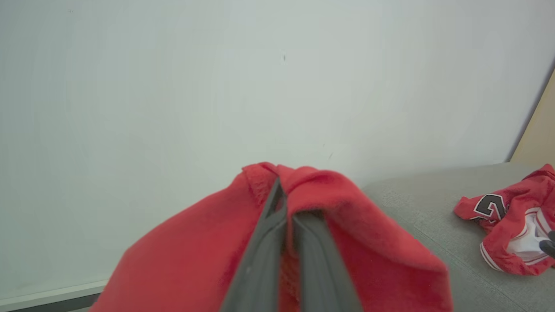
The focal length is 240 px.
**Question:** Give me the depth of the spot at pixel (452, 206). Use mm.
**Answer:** 488 millimetres

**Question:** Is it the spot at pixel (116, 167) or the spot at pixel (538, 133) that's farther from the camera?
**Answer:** the spot at pixel (538, 133)

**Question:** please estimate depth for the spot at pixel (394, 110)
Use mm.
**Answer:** 700 millimetres

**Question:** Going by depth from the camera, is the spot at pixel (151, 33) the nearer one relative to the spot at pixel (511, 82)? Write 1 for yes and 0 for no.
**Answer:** 1

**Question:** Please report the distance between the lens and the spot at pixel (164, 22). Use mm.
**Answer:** 415 millimetres

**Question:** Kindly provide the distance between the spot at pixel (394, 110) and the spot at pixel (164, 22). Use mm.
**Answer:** 615 millimetres

